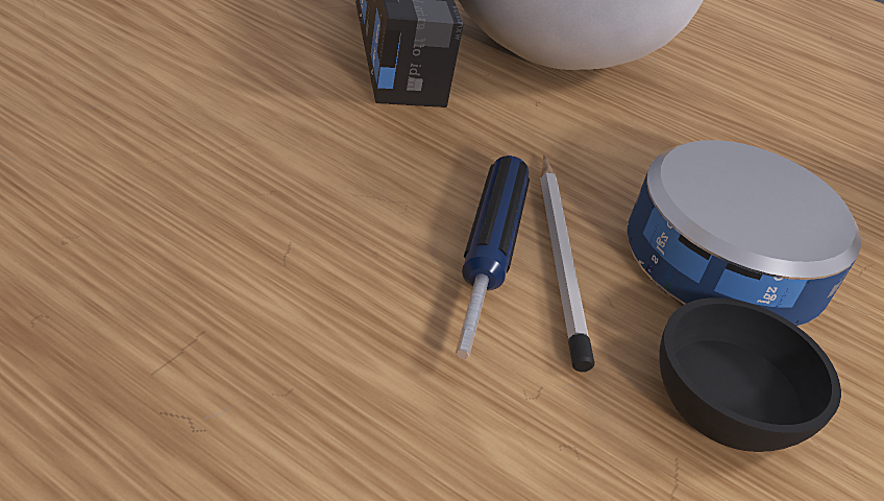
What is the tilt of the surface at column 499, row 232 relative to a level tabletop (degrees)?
6°

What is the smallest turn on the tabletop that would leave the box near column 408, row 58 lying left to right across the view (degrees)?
81°

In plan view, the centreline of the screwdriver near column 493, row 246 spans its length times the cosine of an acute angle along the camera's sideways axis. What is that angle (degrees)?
78°

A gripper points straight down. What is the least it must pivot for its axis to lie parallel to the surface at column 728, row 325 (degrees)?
17°

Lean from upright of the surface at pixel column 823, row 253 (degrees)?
90°

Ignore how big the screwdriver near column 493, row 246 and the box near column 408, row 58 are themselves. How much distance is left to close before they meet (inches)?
2.3 inches

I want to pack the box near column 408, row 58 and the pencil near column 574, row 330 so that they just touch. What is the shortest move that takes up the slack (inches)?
2.2 inches

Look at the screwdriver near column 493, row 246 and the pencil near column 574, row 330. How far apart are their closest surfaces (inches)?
0.3 inches

